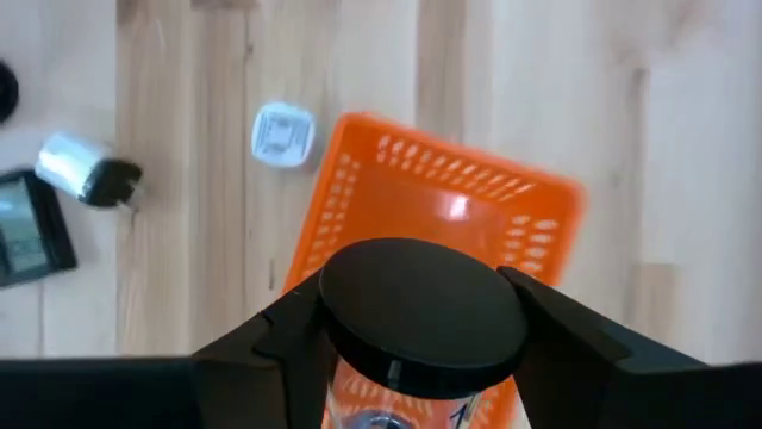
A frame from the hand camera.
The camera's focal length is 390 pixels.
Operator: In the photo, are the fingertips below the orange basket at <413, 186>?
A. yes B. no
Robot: A
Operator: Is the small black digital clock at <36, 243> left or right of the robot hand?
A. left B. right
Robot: A
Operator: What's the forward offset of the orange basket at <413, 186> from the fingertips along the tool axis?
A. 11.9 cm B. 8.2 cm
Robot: A
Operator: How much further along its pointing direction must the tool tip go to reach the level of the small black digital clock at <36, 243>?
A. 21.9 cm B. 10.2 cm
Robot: B
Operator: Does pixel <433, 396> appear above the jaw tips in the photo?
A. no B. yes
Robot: A
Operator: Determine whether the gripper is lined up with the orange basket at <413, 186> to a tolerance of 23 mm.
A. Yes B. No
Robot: A
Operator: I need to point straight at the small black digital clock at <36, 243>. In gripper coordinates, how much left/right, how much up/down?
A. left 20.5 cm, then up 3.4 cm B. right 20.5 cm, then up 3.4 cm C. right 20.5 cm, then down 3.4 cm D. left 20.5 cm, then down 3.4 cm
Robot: D
